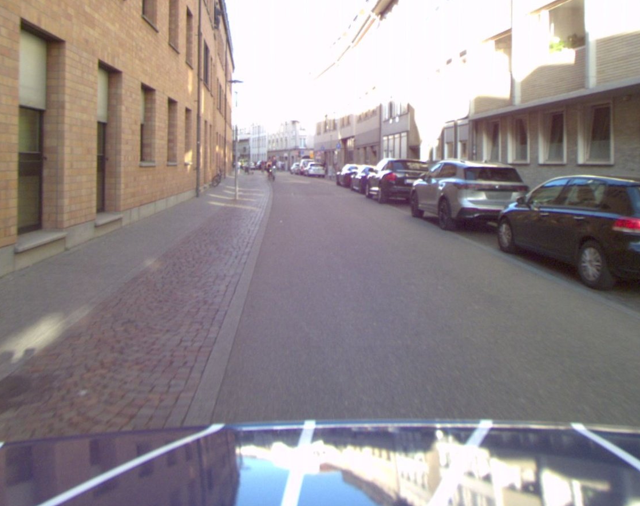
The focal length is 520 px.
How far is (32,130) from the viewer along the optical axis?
8294mm

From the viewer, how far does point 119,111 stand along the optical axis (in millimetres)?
11162

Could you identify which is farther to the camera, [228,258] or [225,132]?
[225,132]

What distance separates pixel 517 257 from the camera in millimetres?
9076

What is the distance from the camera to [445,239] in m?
11.5

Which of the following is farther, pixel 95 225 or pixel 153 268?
pixel 95 225

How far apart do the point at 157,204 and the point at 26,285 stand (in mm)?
7939

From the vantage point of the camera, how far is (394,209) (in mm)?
17906

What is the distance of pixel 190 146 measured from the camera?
2005cm

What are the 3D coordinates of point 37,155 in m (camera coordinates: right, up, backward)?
(-4.64, 1.60, -8.28)

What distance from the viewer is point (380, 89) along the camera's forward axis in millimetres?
34549

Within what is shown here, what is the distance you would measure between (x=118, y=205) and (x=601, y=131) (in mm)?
13264

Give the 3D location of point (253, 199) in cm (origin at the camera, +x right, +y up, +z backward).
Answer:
(-277, 230, -2137)

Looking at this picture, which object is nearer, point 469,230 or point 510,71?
point 469,230

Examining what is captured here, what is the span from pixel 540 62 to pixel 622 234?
9897 millimetres

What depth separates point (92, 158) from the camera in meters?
9.71

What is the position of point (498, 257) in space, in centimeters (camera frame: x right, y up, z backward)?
(323, -2, -968)

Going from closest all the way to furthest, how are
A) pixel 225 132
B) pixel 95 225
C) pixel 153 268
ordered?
1. pixel 153 268
2. pixel 95 225
3. pixel 225 132

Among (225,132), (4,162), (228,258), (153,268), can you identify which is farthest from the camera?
(225,132)

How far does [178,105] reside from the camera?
1686 cm

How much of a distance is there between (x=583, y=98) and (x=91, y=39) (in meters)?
10.4

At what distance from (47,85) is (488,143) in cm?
1429

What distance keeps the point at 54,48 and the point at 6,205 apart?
2895 millimetres
